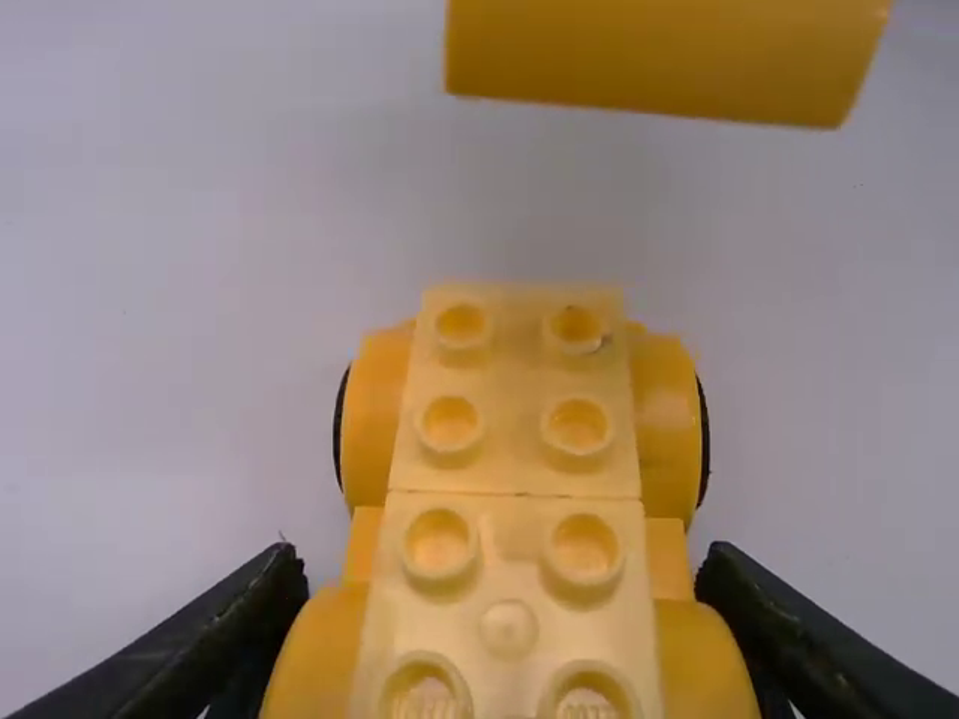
Measured from the fingertips, the glossy yellow block at pixel 754,60 is 0.080 metres away.
